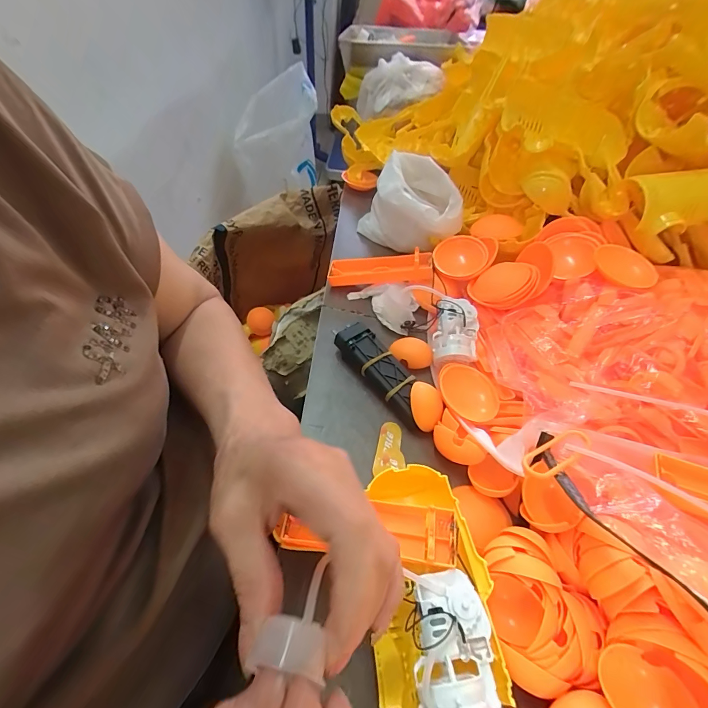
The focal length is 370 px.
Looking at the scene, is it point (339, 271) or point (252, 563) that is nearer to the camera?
point (252, 563)

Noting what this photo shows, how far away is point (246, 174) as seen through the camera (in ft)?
4.150

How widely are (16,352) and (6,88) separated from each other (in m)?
0.130

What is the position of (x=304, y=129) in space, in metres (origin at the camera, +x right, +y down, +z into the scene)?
(-0.179, -0.818, 1.363)

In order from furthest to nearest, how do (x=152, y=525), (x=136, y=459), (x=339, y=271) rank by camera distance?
(x=339, y=271) → (x=152, y=525) → (x=136, y=459)

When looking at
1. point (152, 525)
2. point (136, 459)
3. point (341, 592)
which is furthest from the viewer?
point (152, 525)

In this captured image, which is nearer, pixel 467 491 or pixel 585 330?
pixel 467 491

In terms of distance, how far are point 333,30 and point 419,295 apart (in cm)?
195.5

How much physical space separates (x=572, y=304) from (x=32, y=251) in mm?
384

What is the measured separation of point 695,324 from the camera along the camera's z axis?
0.973ft

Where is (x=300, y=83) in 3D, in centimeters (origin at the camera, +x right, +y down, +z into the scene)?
(-18.7, -94.4, 130.2)

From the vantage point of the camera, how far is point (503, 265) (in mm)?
371

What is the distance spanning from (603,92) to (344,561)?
1.656 feet

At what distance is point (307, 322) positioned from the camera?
55.6 centimetres

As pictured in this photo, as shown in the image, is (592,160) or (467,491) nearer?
(467,491)

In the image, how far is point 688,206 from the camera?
0.349m

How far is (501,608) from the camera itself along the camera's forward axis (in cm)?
22.8

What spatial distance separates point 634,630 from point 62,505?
0.286 metres

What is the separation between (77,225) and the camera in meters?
0.192

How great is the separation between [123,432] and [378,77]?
66.2cm

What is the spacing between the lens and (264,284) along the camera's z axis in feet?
2.944

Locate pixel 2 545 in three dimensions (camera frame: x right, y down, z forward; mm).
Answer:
(-137, 75, 146)

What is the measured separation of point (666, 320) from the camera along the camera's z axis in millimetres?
300
